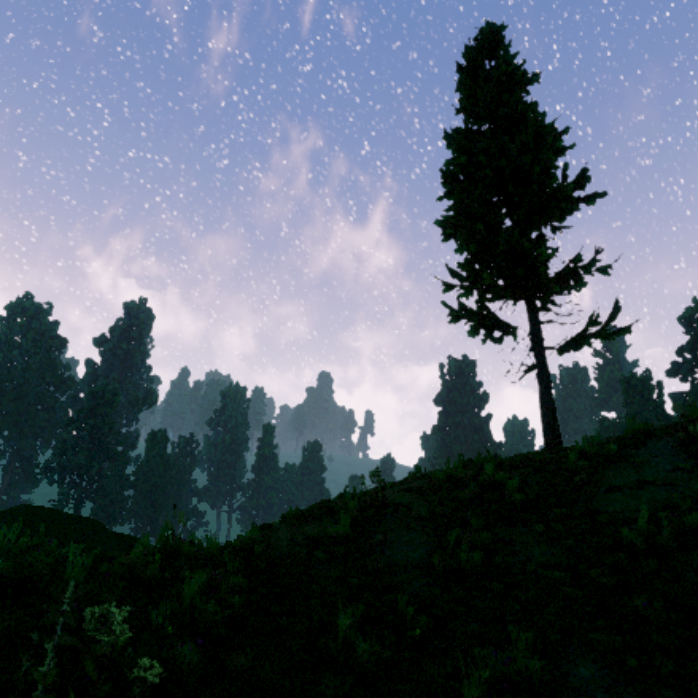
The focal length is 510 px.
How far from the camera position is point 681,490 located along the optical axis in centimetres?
809

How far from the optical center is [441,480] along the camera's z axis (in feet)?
36.9

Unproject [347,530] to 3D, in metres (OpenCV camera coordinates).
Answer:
(-0.01, 3.00, 8.47)

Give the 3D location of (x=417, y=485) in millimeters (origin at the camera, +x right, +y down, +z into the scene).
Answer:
(1554, 3062, 11448)

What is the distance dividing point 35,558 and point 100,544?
6.91 metres

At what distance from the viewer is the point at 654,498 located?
8.03m

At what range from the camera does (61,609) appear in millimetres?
1944

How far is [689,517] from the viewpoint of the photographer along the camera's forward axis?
6915 millimetres

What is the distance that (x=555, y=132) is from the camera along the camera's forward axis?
16.3m

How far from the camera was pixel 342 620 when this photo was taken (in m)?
4.51

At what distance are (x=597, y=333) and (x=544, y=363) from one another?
1.61 metres

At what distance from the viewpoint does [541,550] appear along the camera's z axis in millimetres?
7279

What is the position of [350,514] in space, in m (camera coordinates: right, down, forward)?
(0.05, 2.93, 9.08)

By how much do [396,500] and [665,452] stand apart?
5205 mm

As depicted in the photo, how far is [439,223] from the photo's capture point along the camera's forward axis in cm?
1653
